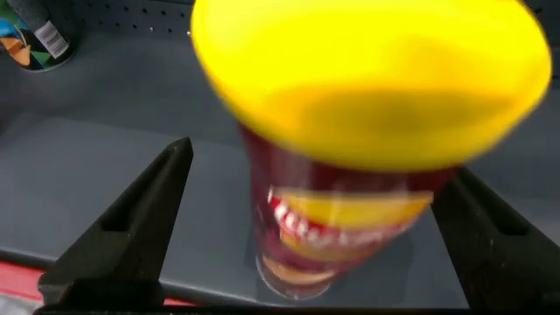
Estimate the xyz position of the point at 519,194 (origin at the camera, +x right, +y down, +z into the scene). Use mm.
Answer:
(216, 31, 260)

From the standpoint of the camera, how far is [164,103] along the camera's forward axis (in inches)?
12.19

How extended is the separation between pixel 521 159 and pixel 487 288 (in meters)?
0.273

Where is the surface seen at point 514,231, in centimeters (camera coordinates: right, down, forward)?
(6.4, 2.0, 7.9)

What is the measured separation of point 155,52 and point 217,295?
299 millimetres

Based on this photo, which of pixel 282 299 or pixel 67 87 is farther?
pixel 67 87

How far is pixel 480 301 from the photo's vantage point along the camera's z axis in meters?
0.082

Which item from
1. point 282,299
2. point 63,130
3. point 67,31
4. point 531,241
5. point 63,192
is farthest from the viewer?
point 67,31

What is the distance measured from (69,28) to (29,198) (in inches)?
9.61

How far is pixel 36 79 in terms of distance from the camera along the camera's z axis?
32.7cm

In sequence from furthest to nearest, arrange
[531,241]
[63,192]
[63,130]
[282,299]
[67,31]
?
1. [67,31]
2. [63,130]
3. [63,192]
4. [282,299]
5. [531,241]

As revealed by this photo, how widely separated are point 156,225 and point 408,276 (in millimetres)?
197

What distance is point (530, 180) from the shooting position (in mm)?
268

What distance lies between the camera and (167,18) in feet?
1.121

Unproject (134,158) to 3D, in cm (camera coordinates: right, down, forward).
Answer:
(-13.5, -0.1, 26.8)

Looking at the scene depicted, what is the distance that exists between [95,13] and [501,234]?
1.471 ft

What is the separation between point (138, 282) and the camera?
0.244 ft

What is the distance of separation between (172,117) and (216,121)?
0.046 meters

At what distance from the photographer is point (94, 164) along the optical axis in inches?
10.39

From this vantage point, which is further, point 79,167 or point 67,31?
point 67,31

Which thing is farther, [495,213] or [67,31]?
[67,31]

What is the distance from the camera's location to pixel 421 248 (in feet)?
0.751

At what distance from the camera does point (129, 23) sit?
1.169 ft
